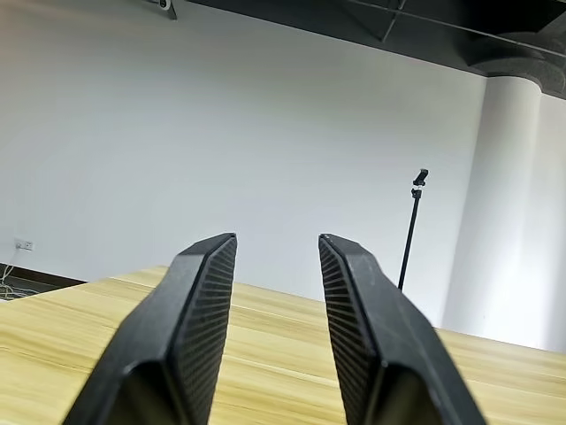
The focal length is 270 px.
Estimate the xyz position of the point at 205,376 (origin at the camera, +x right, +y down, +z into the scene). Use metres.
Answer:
(-0.020, 0.038, 0.069)

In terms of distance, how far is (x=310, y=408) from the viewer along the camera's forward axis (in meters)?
0.334

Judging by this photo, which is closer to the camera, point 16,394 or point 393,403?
point 393,403

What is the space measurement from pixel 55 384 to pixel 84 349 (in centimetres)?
8.1

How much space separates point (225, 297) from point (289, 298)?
0.820 m

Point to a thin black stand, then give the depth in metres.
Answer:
(411, 226), 1.097 metres

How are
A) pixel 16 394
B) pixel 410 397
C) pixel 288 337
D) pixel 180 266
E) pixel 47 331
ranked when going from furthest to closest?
pixel 288 337, pixel 47 331, pixel 16 394, pixel 180 266, pixel 410 397

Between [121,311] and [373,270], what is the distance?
56.3cm

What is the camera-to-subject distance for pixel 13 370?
28.2 cm

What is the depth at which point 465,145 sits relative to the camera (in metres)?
2.566

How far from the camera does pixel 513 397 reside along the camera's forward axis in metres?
0.470

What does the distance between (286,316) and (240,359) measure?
28.0 cm

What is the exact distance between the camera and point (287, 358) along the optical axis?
1.493 feet

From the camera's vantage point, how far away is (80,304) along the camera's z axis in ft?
1.628

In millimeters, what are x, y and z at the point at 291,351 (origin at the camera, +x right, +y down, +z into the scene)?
(12, 224, 486)

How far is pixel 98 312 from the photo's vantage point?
0.473 metres

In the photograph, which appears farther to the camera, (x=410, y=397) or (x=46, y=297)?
(x=46, y=297)

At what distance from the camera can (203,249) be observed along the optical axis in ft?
0.264
